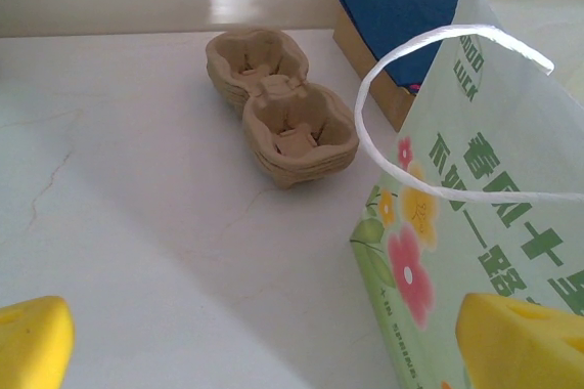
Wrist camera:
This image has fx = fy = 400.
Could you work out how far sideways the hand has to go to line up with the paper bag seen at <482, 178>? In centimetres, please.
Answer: 10.2 right
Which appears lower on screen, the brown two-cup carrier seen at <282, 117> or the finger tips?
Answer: the finger tips
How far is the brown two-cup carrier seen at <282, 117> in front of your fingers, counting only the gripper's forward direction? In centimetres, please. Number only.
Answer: 34.1
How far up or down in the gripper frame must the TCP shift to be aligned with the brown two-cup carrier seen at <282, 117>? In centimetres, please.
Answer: 6.7 down
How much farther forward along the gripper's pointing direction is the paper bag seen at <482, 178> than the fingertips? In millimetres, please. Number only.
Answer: 96
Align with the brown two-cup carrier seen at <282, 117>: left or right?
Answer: right
